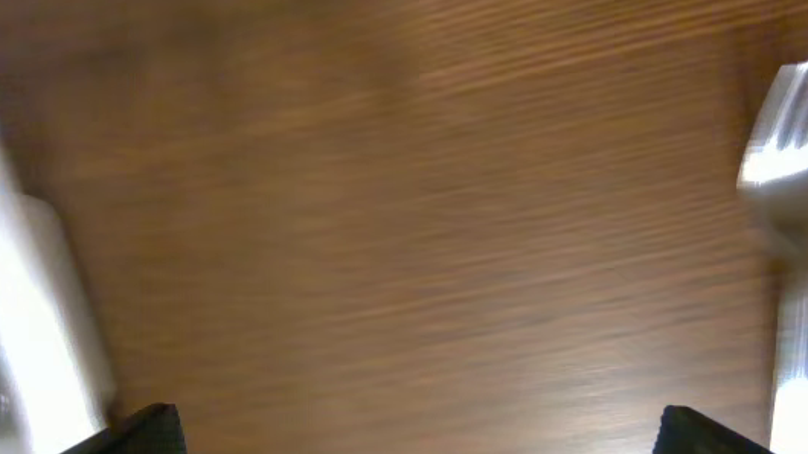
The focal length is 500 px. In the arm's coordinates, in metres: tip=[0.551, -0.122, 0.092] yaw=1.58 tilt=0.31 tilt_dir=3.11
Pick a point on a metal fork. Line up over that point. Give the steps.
Metal fork: pixel (790, 156)
Going straight down, the gripper lands at: (412, 308)
Error right in the picture ≈ 0.139 m
Error up in the picture ≈ 0.059 m
Picture right, in the arm's axes = (cos(yaw), sin(yaw)) = (cos(1.58), sin(1.58)) = (-0.009, 1.000)
Picture up, in the arm's axes = (-sin(yaw), cos(yaw)) = (-1.000, -0.009)
Move = error right * picture right + error up * picture up = 0.139 * (-0.009, 1.000) + 0.059 * (-1.000, -0.009) = (-0.060, 0.138) m
New position = tip + move = (0.551, -0.122) + (-0.060, 0.138) = (0.491, 0.016) m
Length of the move = sqrt((-0.060)^2 + 0.138^2) = 0.150 m
Lined up before moving (within 0.02 m)? 0.150 >= 0.02, so no
